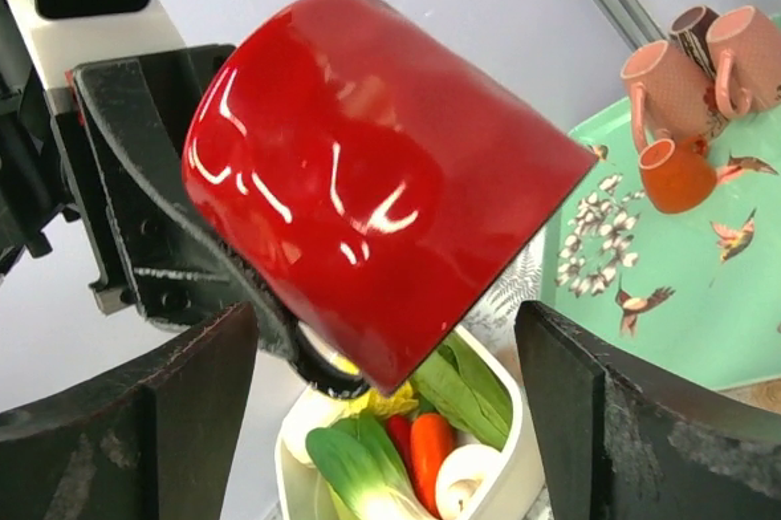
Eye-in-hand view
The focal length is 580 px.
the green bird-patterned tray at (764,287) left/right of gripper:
Right
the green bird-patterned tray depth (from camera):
44.9 centimeters
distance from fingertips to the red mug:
4.5 centimeters
